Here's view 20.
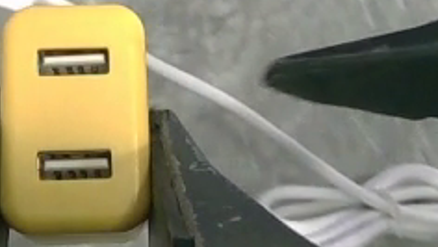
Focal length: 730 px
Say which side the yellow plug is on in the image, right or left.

Left.

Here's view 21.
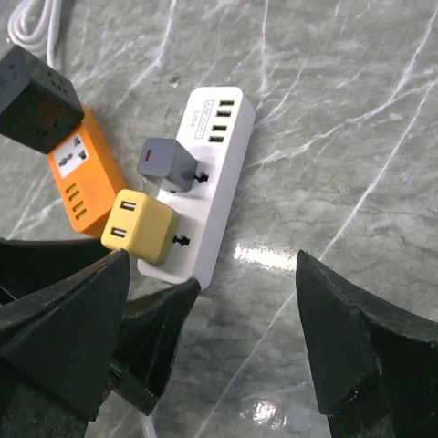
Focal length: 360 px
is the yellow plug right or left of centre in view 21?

Left.

